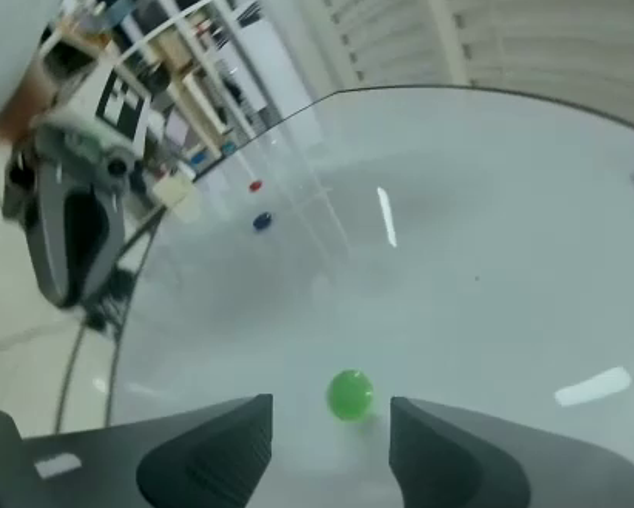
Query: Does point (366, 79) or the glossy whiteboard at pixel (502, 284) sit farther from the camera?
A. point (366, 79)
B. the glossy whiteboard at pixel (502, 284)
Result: A.
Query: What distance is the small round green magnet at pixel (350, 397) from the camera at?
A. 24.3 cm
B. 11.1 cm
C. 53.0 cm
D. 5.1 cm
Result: B.
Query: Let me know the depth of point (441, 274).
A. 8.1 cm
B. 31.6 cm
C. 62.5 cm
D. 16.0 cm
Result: D.
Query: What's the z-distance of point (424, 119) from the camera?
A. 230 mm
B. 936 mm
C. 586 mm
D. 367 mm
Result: D.
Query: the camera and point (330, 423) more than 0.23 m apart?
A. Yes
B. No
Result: B.
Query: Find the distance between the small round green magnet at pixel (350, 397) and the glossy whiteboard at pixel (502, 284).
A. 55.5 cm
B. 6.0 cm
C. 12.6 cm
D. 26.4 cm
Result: C.
